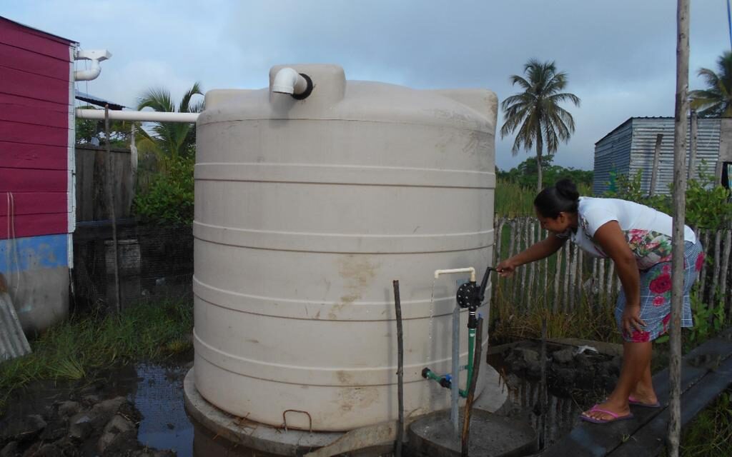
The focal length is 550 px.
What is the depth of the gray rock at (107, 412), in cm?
401.2
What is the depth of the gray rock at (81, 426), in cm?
377.7
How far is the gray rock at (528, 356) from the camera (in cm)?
539.1
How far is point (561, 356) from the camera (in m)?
5.250
